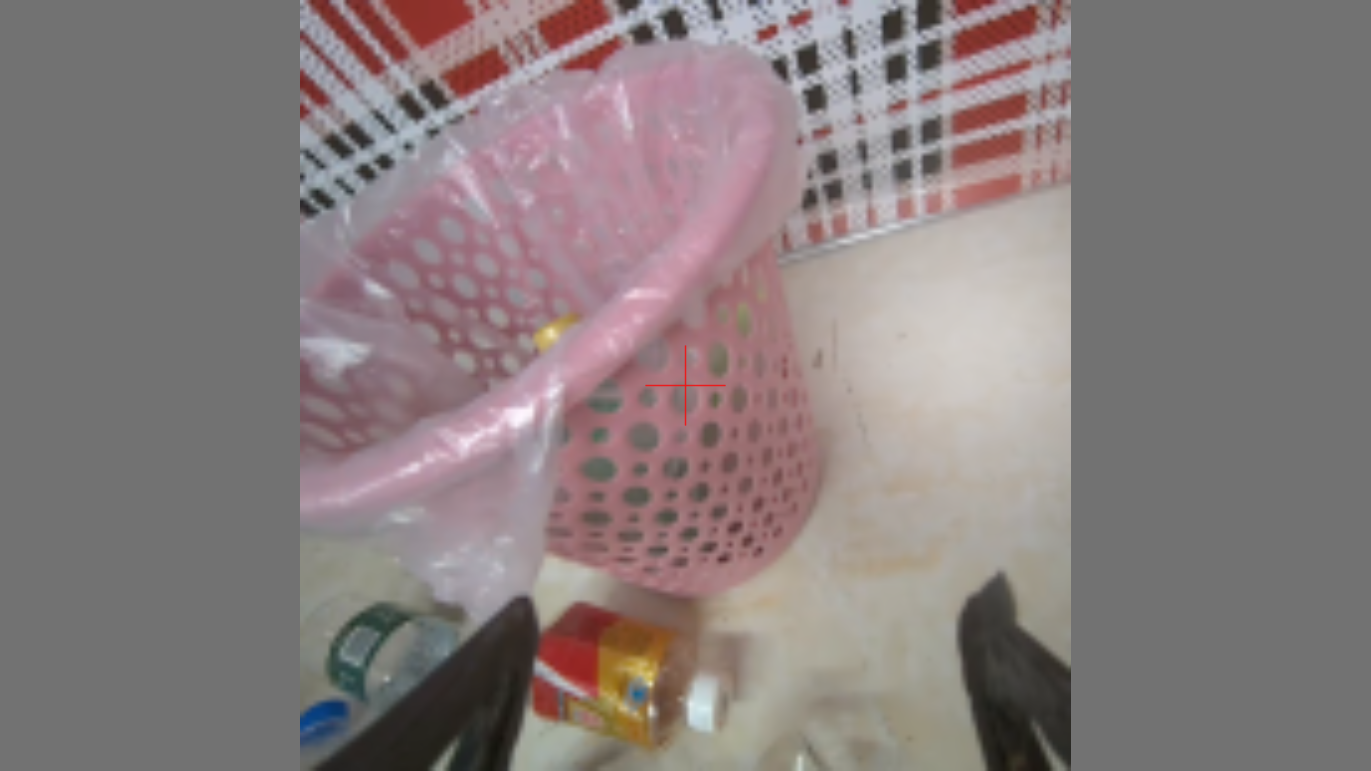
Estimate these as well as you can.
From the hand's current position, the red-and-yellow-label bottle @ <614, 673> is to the left.
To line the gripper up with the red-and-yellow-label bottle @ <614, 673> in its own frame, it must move 18.3 centimeters down.
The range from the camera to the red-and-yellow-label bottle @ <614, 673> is 26.8 centimeters.
